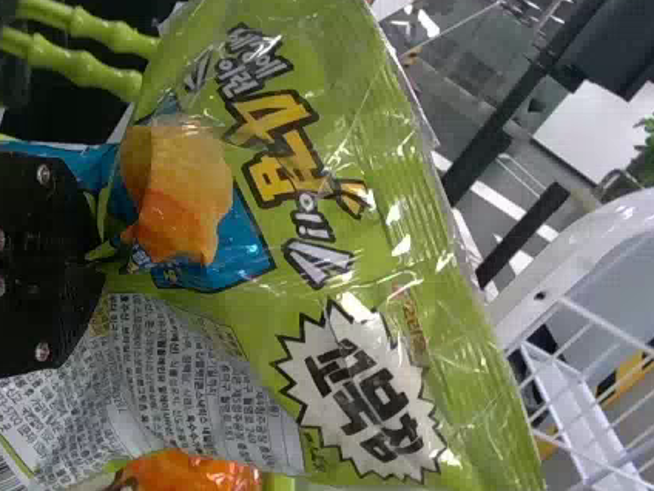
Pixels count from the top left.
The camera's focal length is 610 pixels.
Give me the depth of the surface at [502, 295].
It's about 0.291 meters away.

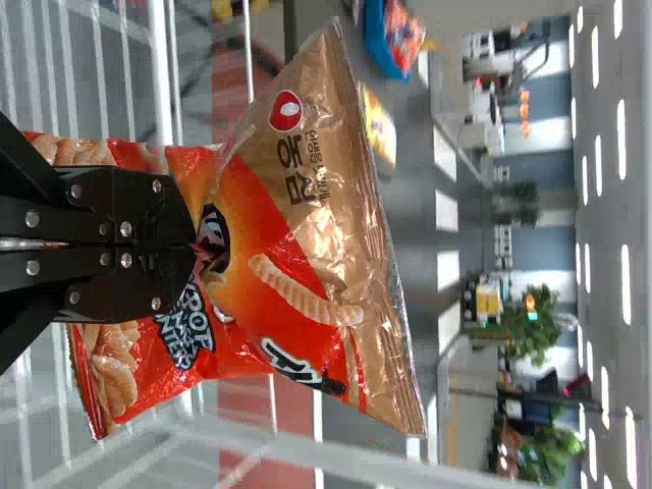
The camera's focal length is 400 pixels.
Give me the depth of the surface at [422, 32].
It's about 1.366 meters away.

